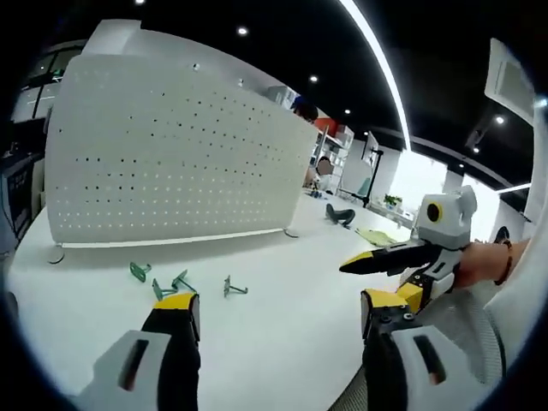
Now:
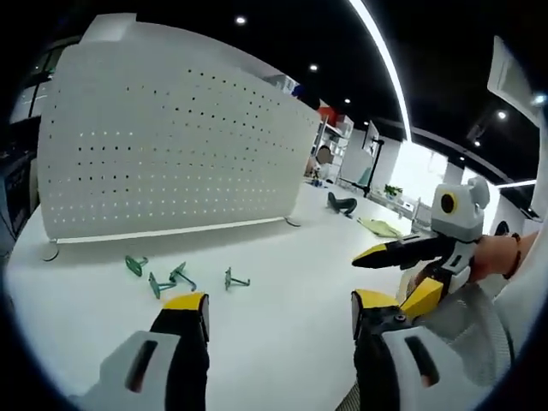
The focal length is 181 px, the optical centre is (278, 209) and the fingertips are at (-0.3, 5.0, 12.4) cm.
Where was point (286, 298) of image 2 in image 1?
[282, 306]
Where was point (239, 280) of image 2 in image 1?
[237, 288]
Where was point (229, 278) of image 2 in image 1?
[227, 286]
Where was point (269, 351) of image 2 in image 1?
[264, 355]
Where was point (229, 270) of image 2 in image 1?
[228, 278]
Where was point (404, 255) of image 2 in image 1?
[390, 262]
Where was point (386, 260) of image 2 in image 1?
[372, 267]
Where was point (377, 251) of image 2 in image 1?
[363, 258]
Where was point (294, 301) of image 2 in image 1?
[290, 309]
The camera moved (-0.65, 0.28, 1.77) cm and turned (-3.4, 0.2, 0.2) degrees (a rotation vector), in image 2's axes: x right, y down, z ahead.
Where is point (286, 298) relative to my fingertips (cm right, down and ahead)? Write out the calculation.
In image 1: (282, 306)
Lens distortion: small
With the camera's turn undone = (282, 306) rotated by (3.4, -0.2, -0.2) degrees = (282, 293)
Parallax in y = 293 - 298 = -5 px, too small to triangulate
Depth ≈ 27.9 cm
Right of the camera ≈ 1.4 cm
Down from the camera ≈ 14.9 cm
Offset = (right, down, depth) - fingertips = (1.4, 14.9, 27.9) - (-0.3, 5.0, 12.4) = (1.7, 9.9, 15.5) cm
Between the fingers? no
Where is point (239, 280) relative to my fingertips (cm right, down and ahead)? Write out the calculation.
In image 1: (237, 288)
Lens distortion: small
With the camera's turn undone = (237, 288) rotated by (3.4, -0.2, -0.2) degrees = (238, 276)
Parallax in y = 276 - 280 = -4 px, too small to triangulate
Depth ≈ 28.0 cm
Right of the camera ≈ -6.4 cm
Down from the camera ≈ 11.7 cm
Offset = (right, down, depth) - fingertips = (-6.4, 11.7, 28.0) - (-0.3, 5.0, 12.4) = (-6.1, 6.7, 15.6) cm
Between the fingers? no
